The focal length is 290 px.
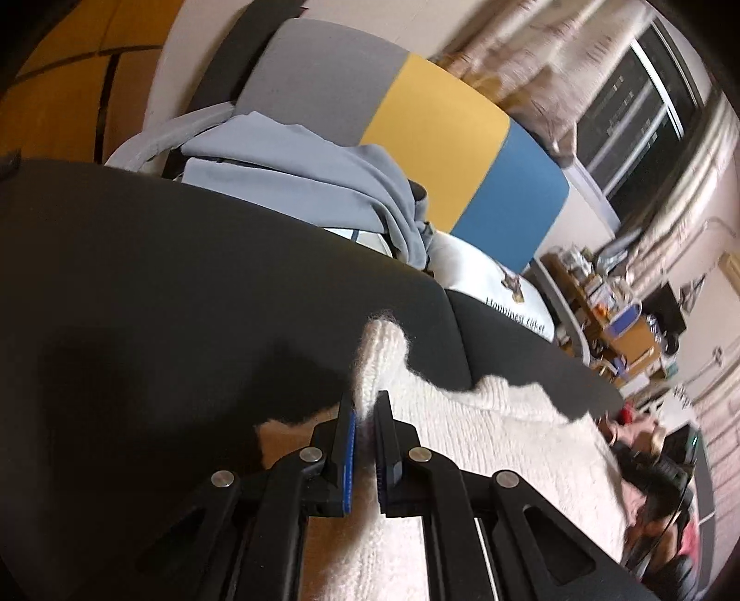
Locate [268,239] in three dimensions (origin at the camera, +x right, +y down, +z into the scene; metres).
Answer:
(-0.093, -0.080, 0.260)

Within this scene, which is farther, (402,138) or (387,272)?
(402,138)

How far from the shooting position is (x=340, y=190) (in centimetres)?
50.8

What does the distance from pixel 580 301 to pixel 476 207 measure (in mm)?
755

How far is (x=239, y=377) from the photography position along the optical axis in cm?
16.4

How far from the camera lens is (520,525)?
50 millimetres

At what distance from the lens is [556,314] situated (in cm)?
83.6

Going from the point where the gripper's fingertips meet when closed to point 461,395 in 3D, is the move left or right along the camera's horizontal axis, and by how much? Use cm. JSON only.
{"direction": "right", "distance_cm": 9.1}

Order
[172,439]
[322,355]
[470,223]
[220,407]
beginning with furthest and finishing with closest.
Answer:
[470,223] > [322,355] > [220,407] > [172,439]

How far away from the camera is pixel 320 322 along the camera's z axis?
0.226m

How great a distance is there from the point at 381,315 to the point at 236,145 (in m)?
0.467

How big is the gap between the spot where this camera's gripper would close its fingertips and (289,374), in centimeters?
7.3

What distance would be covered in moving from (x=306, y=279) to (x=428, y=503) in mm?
216

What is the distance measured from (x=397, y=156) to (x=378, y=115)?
13.4cm

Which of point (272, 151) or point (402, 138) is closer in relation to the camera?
point (272, 151)

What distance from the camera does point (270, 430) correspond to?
0.500 ft

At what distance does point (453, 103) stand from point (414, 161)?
227 mm

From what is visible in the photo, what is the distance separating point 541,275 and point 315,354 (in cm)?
100.6

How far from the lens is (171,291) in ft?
0.571

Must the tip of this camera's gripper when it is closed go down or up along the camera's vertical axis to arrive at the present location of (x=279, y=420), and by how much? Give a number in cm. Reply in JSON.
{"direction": "down", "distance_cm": 2.6}

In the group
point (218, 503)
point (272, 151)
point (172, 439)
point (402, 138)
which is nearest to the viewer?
point (218, 503)

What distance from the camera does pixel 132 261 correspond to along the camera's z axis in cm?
16.8

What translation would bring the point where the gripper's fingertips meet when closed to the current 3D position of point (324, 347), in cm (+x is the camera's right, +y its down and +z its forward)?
(-2.9, -1.5, 8.2)

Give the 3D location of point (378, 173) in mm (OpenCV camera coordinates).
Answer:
(34, -341, 595)

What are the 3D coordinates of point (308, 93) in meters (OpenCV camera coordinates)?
(-0.148, -0.607, 0.567)

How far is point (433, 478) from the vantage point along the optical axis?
0.070 meters

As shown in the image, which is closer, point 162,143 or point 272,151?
point 162,143
